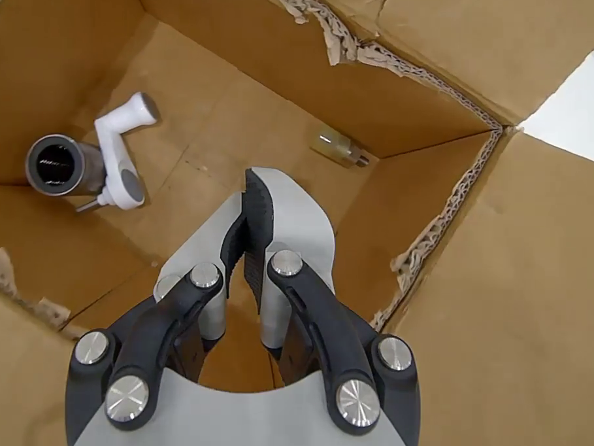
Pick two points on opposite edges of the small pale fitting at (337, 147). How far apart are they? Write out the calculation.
Physical span ~ 6.3 cm
Opposite edges: (314, 134), (367, 165)
Span in the image = sqrt((367 - 314)**2 + (165 - 134)**2) = 61 px
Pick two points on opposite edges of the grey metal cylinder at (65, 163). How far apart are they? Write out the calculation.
Physical span ~ 5.0 cm
Opposite edges: (65, 135), (65, 195)
Span in the image = 195 - 135 = 60 px
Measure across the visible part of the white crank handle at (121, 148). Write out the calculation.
Physical span ~ 10.6 cm
Opposite edges: (112, 204), (131, 96)
Span in the image = sqrt((131 - 112)**2 + (204 - 96)**2) = 110 px
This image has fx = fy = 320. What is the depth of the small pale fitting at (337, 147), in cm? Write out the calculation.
Depth = focal length * physical span / span in the image = 320 * 6.3 / 61 = 33.0 cm
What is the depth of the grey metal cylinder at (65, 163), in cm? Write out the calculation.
Depth = focal length * physical span / span in the image = 320 * 5.0 / 60 = 26.7 cm
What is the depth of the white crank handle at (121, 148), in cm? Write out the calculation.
Depth = focal length * physical span / span in the image = 320 * 10.6 / 110 = 30.8 cm
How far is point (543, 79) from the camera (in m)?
0.14
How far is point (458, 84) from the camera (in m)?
0.16
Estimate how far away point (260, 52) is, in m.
0.26
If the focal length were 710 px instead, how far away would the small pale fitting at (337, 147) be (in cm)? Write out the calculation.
Depth = focal length * physical span / span in the image = 710 * 6.3 / 61 = 73.3 cm
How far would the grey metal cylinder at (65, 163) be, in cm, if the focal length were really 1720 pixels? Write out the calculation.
Depth = focal length * physical span / span in the image = 1720 * 5.0 / 60 = 143.3 cm
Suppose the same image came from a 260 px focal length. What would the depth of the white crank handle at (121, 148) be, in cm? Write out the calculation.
Depth = focal length * physical span / span in the image = 260 * 10.6 / 110 = 25.1 cm
